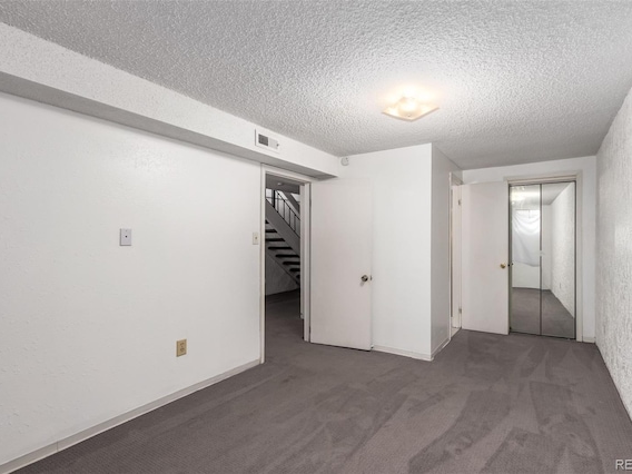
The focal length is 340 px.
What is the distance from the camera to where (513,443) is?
2012 millimetres

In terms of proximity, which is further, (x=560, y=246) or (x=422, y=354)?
(x=560, y=246)

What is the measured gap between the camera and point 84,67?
1.94 meters

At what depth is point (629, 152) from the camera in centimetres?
223

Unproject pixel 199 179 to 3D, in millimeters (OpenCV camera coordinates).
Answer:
(-968, -480, 2887)

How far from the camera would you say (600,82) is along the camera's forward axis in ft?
6.83

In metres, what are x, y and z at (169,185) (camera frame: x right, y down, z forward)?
(-1.12, -0.40, 2.67)

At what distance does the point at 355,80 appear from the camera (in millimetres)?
2142

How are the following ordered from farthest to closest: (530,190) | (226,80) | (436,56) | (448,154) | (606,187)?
1. (530,190)
2. (448,154)
3. (606,187)
4. (226,80)
5. (436,56)

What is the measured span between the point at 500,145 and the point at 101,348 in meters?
3.94

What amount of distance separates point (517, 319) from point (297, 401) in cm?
378

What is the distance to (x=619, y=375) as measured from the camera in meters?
2.57

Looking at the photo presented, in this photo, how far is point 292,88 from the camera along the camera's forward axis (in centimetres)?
228

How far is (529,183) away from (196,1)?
14.5 ft

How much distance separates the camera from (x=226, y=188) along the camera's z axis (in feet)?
10.2

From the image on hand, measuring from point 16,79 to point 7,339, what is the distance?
135 cm

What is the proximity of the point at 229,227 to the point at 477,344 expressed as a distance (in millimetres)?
3141

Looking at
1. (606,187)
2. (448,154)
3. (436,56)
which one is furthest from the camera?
(448,154)

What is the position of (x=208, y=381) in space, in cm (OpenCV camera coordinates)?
(-91, 123, 295)

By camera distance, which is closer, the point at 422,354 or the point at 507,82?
the point at 507,82

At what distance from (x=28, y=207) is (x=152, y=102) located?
939 mm

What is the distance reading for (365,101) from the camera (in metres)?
2.47

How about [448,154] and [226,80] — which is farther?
[448,154]
